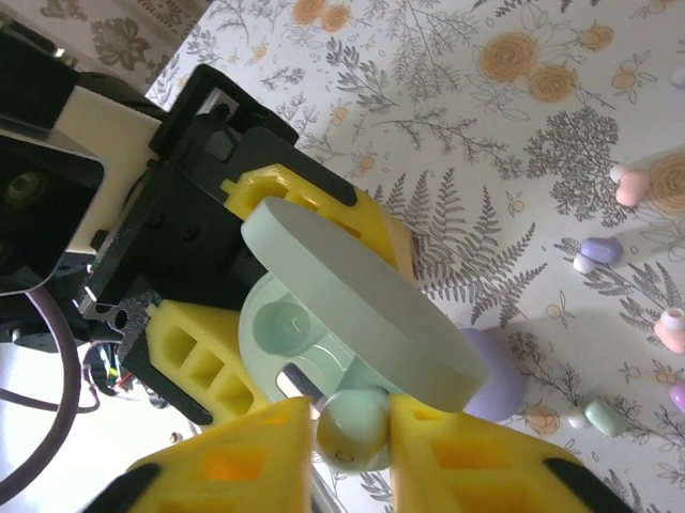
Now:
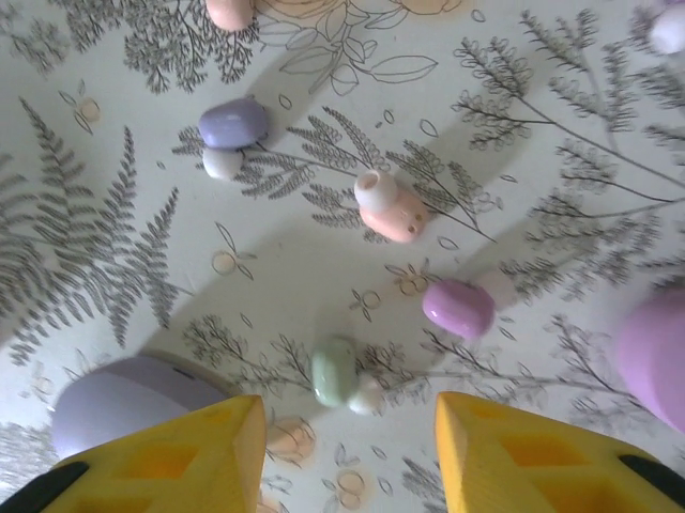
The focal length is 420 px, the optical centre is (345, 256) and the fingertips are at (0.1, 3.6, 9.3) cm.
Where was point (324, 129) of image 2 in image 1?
[651, 273]
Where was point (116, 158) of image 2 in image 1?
[520, 234]
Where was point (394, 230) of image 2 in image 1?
[675, 344]
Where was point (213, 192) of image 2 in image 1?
[566, 275]
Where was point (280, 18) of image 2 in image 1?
[653, 208]
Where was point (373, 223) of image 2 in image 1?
[661, 334]
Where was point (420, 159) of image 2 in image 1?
out of view
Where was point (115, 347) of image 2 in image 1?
[467, 322]
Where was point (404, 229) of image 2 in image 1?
[681, 346]
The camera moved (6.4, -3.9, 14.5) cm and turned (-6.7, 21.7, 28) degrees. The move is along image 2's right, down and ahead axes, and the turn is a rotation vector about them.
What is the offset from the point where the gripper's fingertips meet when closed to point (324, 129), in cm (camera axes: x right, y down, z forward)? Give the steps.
Match in image 1: (651, 273)
Lens distortion: small
With the camera's turn undone = (651, 273) rotated by (6.7, -21.7, -28) degrees = (427, 136)
Parallax in x = 427 - 324 = 103 px
Pixels from centre = 427 - 345 = 82 px
Depth = (focal length × move right - pixels from centre × move ahead) / parallax = (420 × 6.4 - 82 × 14.5) / 103 = (2688 - 1189) / 103 = 1499 / 103 = 14.6 cm
Right of the camera = (x - centre x) × depth / focal length = (324 - 345) × 14.6 / 420 = -0.7 cm
Down from the camera = (y - centre y) × depth / focal length = (129 - 256) × 14.6 / 420 = -4.4 cm
Offset = (right, down, depth) - fingertips = (-0.7, -4.4, 14.6) - (0.1, 3.6, 9.3) = (-0.8, -8.0, 5.3) cm
Would the fingertips close on that exact spot? no
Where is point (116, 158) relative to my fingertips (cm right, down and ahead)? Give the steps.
Match in image 1: (520, 234)
Lens distortion: small
With the camera's turn undone = (520, 234) rotated by (6.7, -21.7, -28) degrees = (319, 150)
Parallax in x = 319 - 116 = 203 px
Pixels from centre = 319 - 345 = -26 px
Depth = (focal length × move right - pixels from centre × move ahead) / parallax = (420 × 6.4 - (-26) × 14.5) / 203 = (2688 - (-377)) / 203 = 3065 / 203 = 15.1 cm
Right of the camera ≈ -8.4 cm
Down from the camera ≈ -3.6 cm
Offset = (right, down, depth) - fingertips = (-8.4, -3.6, 15.1) - (0.1, 3.6, 9.3) = (-8.5, -7.2, 5.8) cm
Would the fingertips close on that exact spot? no
